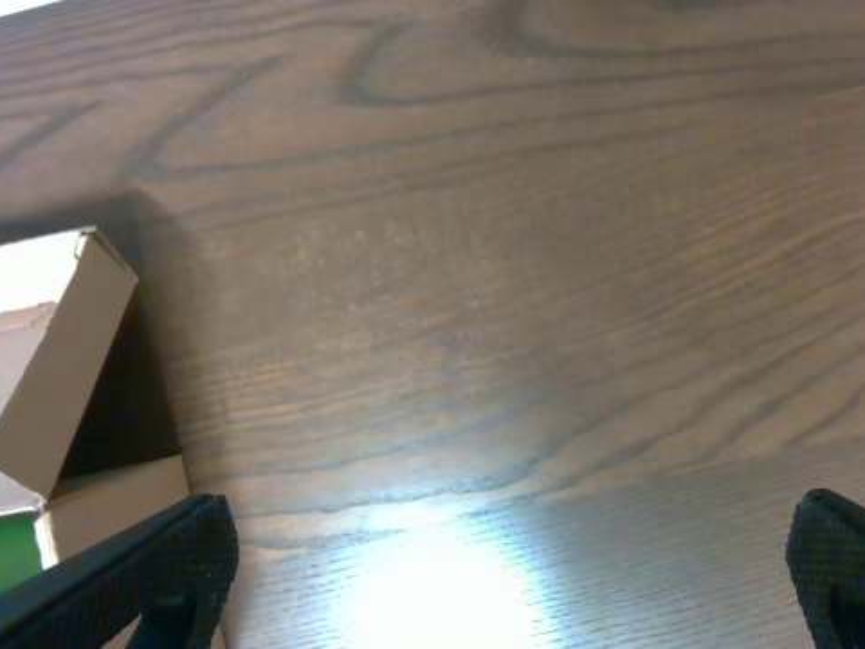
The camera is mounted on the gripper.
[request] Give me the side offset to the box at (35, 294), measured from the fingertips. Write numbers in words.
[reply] Left by ten inches.
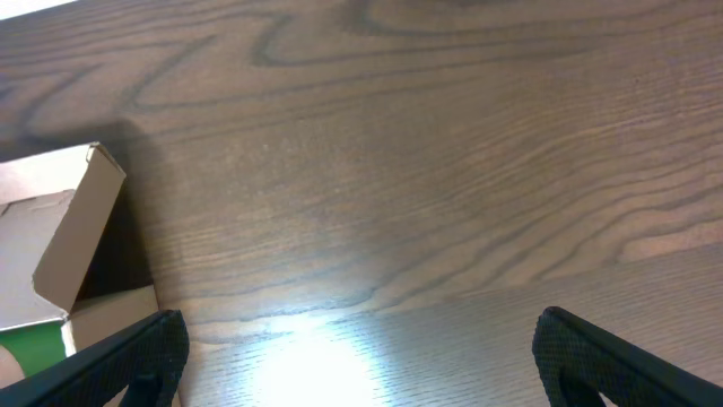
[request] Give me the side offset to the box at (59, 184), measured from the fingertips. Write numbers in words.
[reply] Left by eleven inches.
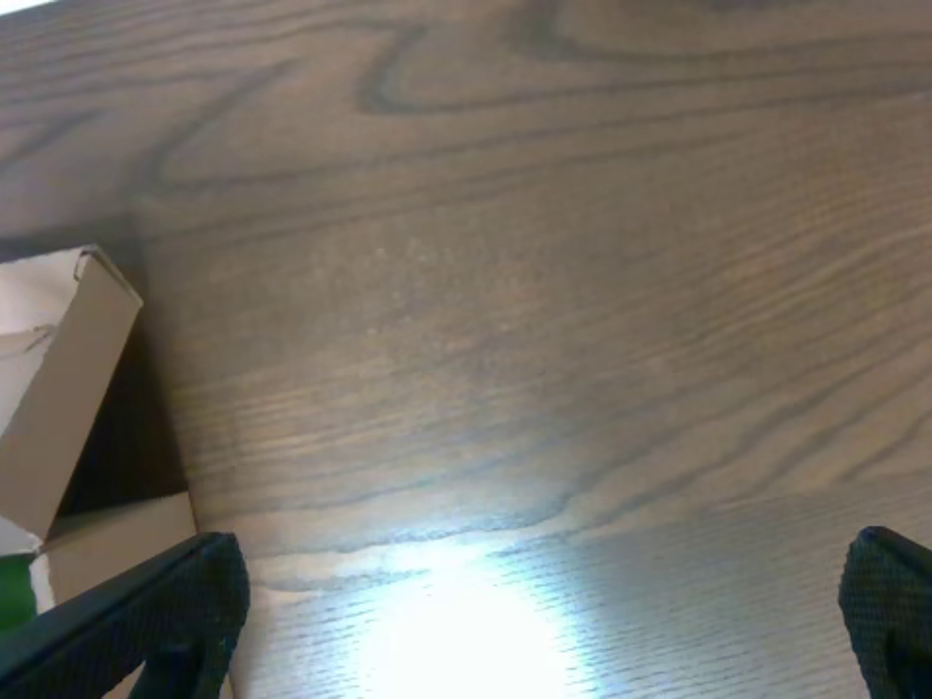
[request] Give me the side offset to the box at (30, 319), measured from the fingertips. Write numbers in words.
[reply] Left by eleven inches.
